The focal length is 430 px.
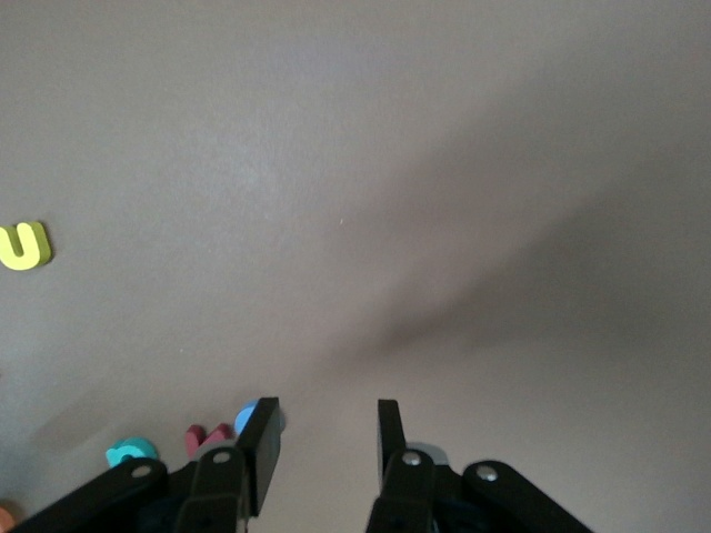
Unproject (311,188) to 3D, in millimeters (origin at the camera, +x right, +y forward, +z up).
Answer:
(-24, 221, 41)

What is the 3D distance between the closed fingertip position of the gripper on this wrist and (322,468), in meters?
0.108

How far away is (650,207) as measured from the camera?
21.0cm

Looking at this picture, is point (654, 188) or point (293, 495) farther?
point (293, 495)

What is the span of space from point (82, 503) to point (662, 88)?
0.268 metres

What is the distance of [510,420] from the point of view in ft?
0.785

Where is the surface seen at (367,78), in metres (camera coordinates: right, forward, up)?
(0.004, 0.209, 0.093)

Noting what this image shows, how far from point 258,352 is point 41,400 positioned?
14.1 centimetres

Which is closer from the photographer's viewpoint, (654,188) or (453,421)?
(654,188)

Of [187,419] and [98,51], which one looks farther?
[187,419]

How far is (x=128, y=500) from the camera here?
0.327ft

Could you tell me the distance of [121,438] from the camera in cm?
25.9

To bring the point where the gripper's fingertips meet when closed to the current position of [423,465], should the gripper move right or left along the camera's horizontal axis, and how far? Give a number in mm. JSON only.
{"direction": "right", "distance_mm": 28}

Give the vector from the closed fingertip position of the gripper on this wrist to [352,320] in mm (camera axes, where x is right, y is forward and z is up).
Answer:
(8, 70, 31)

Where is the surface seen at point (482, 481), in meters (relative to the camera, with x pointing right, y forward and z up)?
(0.031, 0.105, -0.052)

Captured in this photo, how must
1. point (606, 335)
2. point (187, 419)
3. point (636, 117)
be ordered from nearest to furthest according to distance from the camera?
point (636, 117) → point (606, 335) → point (187, 419)

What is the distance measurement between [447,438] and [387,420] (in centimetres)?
12.3

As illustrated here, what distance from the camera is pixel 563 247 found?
217 mm

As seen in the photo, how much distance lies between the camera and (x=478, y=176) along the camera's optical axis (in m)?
0.214

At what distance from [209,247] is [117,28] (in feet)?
0.385

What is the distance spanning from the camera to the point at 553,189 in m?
0.212

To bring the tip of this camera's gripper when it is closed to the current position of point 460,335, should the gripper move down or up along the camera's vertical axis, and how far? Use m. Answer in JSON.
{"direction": "up", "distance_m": 0.023}

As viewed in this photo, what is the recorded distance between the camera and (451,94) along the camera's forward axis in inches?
8.15

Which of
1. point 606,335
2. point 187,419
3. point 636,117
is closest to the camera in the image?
point 636,117

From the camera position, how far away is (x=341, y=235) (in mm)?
225

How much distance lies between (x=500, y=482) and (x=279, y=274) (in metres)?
0.157

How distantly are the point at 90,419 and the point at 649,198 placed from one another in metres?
0.334
